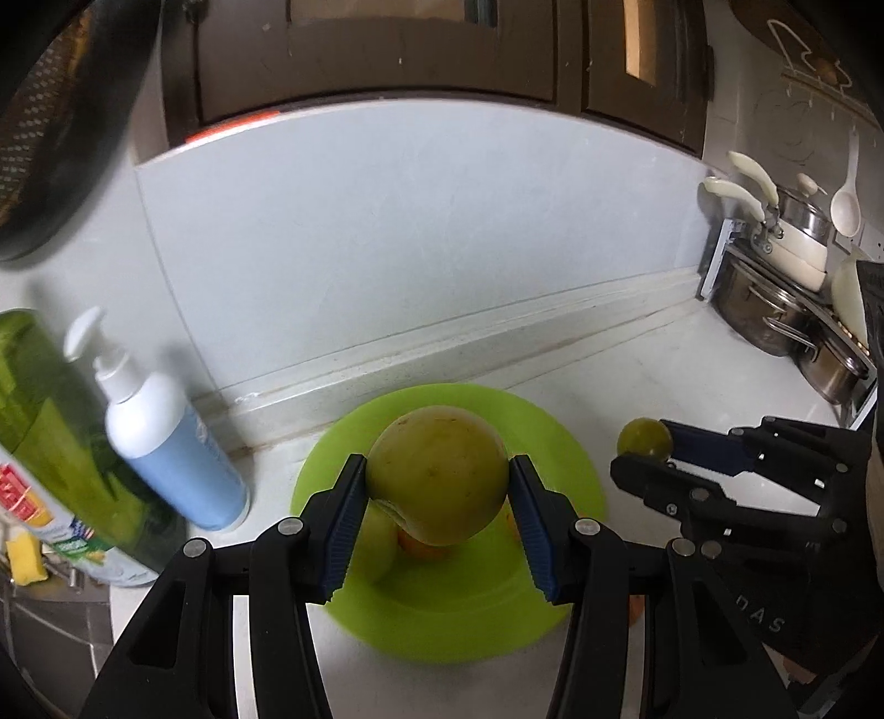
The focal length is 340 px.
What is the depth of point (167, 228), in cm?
14.7
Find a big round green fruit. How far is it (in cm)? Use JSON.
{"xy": [375, 545], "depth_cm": 17.1}
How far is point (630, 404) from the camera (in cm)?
30.2
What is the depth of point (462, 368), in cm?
32.2
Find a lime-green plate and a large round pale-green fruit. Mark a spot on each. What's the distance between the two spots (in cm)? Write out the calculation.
Lime-green plate: pixel (471, 605), depth: about 17.2 cm
Large round pale-green fruit: pixel (437, 473), depth: about 9.4 cm
Offset in the image plane: about 11.4 cm
Depth offset = 17.2 - 9.4 = 7.8 cm
Distance = sqrt(offset in the image plane^2 + depth offset^2) = sqrt(11.4^2 + 7.8^2) = 13.8 cm
